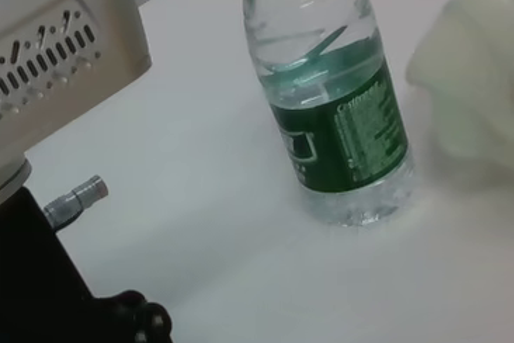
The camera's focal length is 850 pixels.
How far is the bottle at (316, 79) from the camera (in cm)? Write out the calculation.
Real size ≈ 5.8 cm
Endpoints: (265, 93), (387, 60)
Size in the image = √((387 - 265)² + (93 - 60)²) = 126 px
Depth = focal length · real size / size in the image = 850 · 5.8 / 126 = 39.1 cm
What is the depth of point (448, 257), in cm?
41.4
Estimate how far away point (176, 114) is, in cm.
62.4
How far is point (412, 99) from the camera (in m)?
0.52
